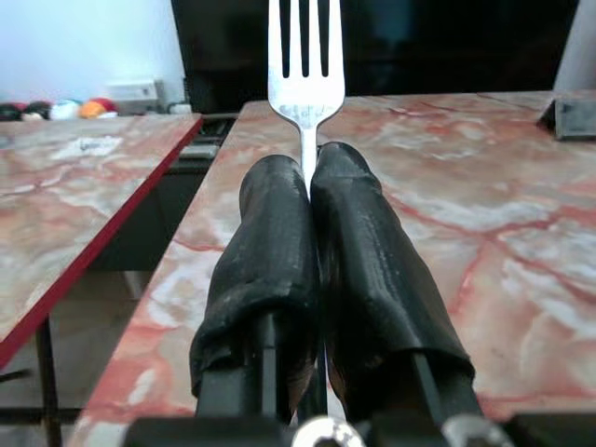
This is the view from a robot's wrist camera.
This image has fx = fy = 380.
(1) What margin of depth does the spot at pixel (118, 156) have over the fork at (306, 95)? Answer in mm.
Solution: around 515 mm
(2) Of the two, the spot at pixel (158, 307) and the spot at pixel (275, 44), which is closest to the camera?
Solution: the spot at pixel (275, 44)
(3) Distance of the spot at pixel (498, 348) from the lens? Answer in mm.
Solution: around 248 mm
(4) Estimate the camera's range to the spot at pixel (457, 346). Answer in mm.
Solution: around 68 mm
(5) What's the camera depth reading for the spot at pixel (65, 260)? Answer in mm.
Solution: around 374 mm
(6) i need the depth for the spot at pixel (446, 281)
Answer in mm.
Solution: around 306 mm
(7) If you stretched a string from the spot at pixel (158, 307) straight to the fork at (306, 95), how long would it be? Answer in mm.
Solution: around 237 mm
